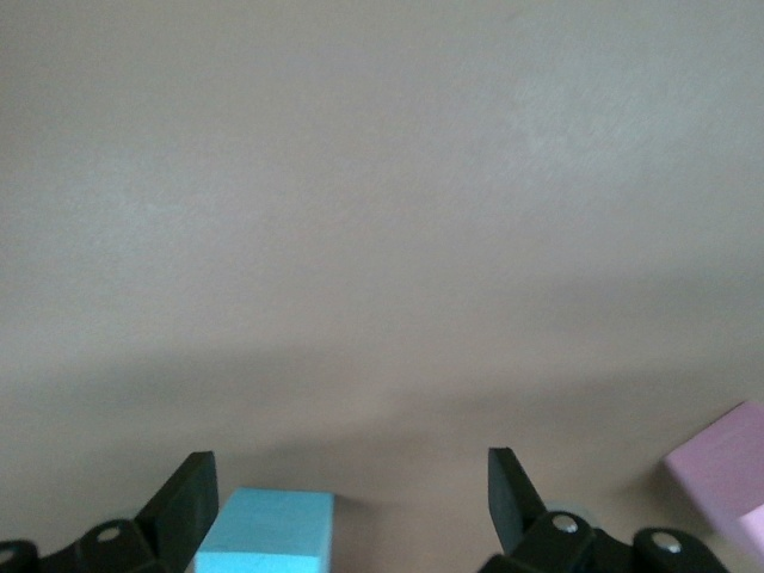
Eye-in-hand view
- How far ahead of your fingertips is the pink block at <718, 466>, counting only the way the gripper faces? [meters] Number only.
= 0.078
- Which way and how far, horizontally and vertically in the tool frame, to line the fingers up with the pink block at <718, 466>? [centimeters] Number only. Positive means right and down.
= [+19.3, +4.6]
